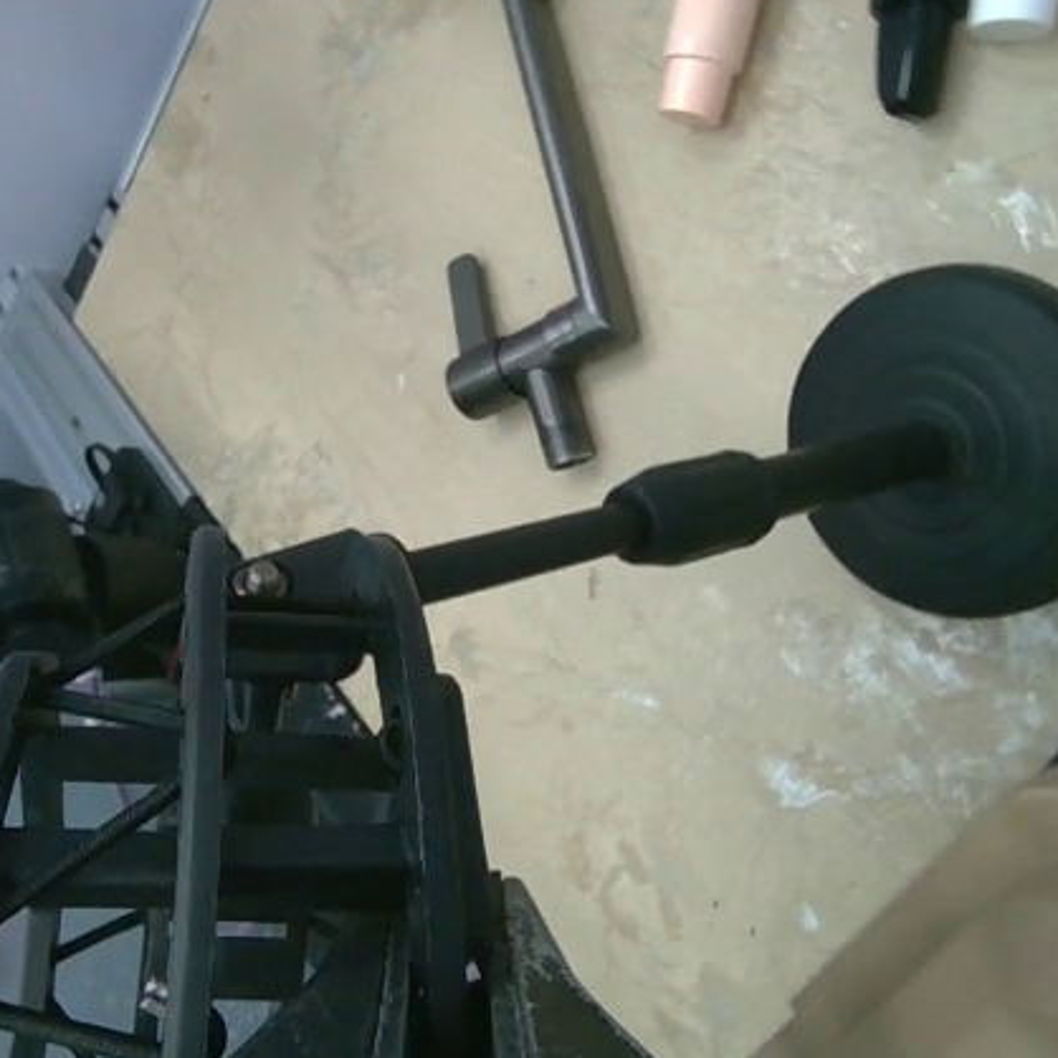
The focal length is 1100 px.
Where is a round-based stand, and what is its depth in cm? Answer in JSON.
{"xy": [965, 353], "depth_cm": 32.7}
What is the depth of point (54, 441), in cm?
68.4
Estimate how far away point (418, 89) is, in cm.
50.2
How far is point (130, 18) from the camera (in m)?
0.656
